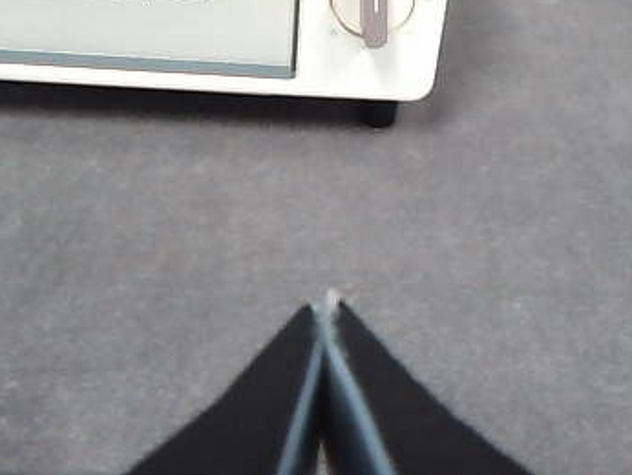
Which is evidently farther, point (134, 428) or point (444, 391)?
point (444, 391)

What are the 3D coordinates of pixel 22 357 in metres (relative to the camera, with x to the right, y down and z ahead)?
(-0.096, 0.039, 0.277)

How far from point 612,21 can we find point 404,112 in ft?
0.697

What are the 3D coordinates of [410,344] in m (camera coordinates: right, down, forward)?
(0.033, 0.038, 0.296)

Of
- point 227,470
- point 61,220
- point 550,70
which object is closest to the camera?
point 227,470

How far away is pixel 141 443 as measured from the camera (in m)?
0.256

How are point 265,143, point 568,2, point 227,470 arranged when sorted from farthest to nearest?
point 568,2 > point 265,143 > point 227,470

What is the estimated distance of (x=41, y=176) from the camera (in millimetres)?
353

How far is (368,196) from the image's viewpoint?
1.193 ft

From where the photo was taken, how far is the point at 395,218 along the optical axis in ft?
1.160

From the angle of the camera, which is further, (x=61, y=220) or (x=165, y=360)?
(x=61, y=220)

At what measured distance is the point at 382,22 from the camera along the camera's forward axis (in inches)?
13.47

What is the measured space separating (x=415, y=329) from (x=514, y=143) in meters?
0.149

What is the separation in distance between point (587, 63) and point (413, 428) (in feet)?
1.469

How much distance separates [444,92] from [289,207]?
5.56 inches

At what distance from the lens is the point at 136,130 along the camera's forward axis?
0.387m

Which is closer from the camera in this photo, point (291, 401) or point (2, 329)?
point (291, 401)

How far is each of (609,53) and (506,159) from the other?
0.160m

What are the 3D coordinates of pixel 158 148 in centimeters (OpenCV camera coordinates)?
(-7.2, -4.1, 37.6)

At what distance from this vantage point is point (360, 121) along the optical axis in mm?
412

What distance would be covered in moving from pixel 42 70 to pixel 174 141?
2.58 inches

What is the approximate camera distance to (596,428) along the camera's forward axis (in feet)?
0.902

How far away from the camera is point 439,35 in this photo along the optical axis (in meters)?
0.359
